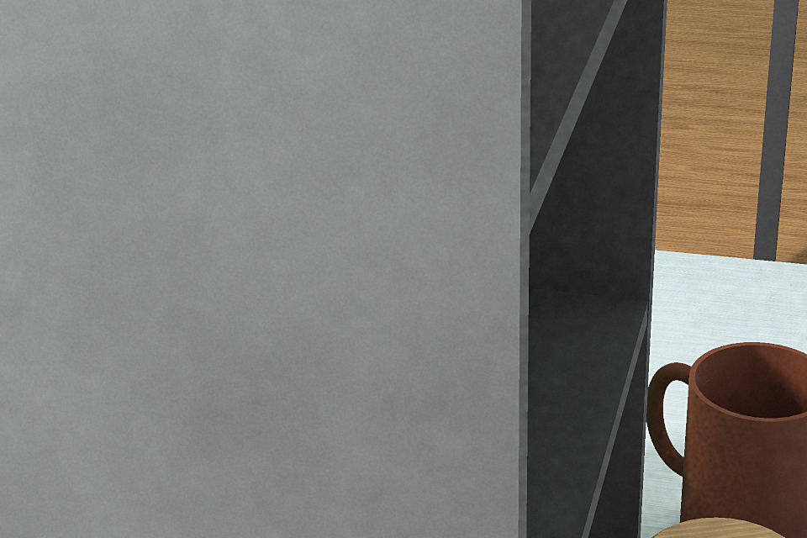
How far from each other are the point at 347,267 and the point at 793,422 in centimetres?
47.8

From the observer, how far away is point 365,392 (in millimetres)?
493

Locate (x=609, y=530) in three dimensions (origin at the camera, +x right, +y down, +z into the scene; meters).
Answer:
(0.101, 0.129, 0.866)

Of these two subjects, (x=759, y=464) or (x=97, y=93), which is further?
(x=759, y=464)

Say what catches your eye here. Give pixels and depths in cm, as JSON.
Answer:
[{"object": "mug", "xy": [737, 445], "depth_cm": 90.4}]

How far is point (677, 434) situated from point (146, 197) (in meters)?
0.642

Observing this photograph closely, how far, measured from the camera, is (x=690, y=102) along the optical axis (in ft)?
12.078

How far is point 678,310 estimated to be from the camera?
118.7cm

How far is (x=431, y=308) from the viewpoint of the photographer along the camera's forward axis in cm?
47.3

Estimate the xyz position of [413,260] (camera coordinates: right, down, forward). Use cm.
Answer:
(0.3, -0.2, 46.7)

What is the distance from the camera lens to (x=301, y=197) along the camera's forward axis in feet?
1.530

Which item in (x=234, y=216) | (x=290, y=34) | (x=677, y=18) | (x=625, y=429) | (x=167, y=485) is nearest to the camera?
(x=290, y=34)

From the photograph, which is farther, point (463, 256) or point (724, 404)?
point (724, 404)

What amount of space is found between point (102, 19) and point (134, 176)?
1.79 inches

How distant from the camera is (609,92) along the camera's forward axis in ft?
2.461

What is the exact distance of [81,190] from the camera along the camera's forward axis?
48.4 cm

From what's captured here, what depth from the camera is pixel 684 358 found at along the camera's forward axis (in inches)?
44.72

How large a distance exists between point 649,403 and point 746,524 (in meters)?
0.202
